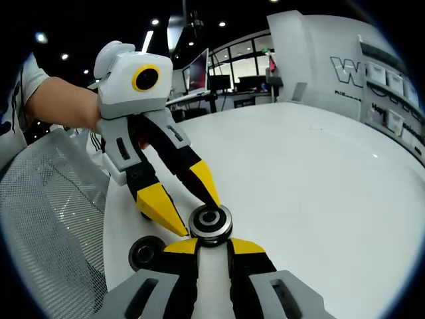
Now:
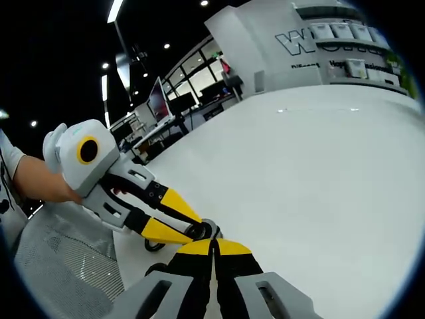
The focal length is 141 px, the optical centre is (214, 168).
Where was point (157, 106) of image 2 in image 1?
[194, 76]
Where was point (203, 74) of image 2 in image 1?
[247, 63]
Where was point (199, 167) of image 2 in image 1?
[221, 148]
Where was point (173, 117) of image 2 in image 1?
[208, 91]
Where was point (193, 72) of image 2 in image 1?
[238, 57]
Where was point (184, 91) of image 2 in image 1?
[223, 72]
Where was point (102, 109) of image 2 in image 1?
hidden
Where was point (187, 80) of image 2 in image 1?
[230, 62]
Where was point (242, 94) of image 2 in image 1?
[278, 97]
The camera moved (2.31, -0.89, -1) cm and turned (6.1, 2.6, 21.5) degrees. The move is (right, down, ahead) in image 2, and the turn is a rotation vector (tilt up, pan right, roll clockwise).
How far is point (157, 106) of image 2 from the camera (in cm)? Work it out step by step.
Match in image 1: (194, 76)
Lens distortion: too large to triangulate
Depth ≈ 76.0 cm
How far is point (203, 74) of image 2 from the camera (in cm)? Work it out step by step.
Match in image 1: (247, 63)
Lens distortion: too large to triangulate
Depth ≈ 302.9 cm
